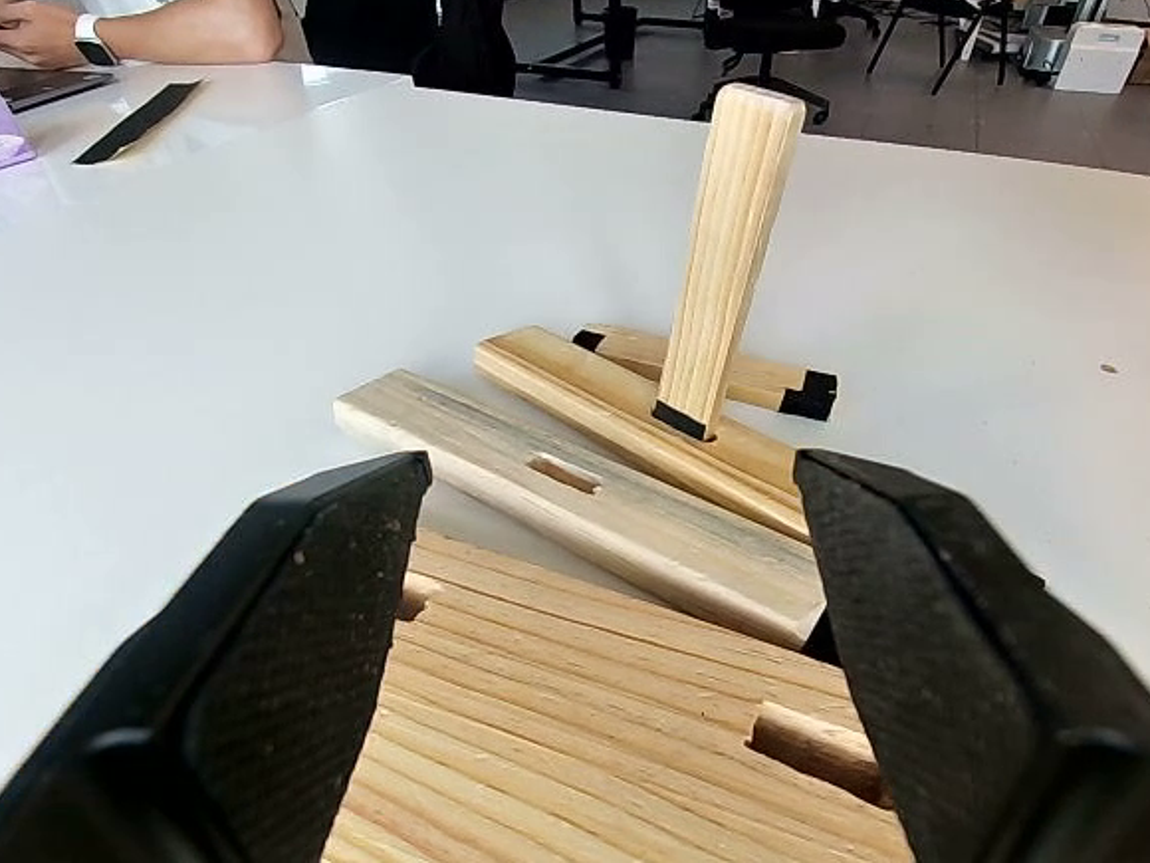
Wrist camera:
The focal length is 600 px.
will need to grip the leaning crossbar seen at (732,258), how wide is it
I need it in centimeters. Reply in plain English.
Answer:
The physical width of the leaning crossbar seen at (732,258) comes out to 2.5 centimeters.
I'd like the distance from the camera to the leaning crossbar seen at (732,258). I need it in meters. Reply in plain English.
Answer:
Measured from the camera, the leaning crossbar seen at (732,258) is 0.202 meters away.
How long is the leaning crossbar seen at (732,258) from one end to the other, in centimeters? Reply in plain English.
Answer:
The longest visible dimension of the leaning crossbar seen at (732,258) is 12.1 centimeters.
